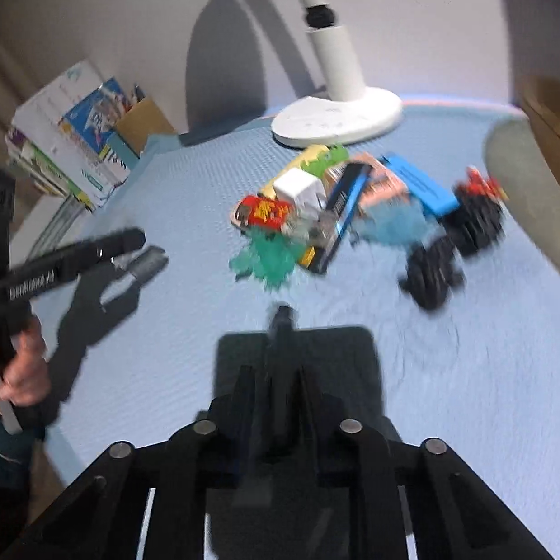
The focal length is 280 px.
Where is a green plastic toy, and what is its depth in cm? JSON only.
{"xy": [270, 256], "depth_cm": 19.1}
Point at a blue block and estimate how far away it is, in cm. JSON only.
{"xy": [436, 198], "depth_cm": 15.6}
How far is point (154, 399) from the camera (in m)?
0.180
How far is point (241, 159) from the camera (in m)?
0.303
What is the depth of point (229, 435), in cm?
7.5
